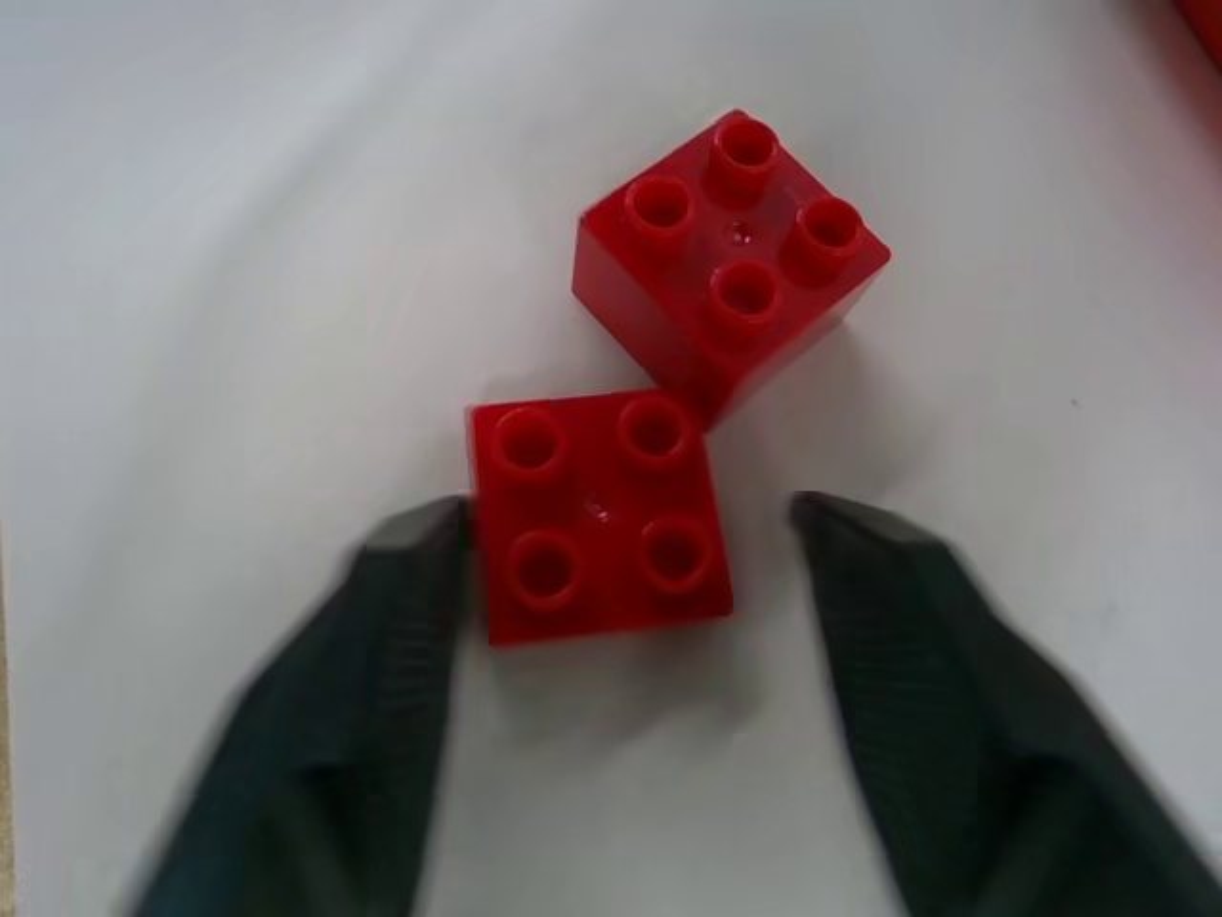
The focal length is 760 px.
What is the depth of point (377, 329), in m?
0.12
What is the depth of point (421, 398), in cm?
11.2
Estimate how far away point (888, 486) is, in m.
0.11
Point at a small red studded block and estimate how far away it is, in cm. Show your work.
Pixel: (596, 507)
Endpoints: (476, 527), (715, 501)
Span in pixels = sqrt((715 - 476)**2 + (527 - 501)**2) = 240 px
Real span ~ 3.0 cm
Distance = focal length * real span / span in pixels = 760 * 3.0 / 240 = 9.5 cm
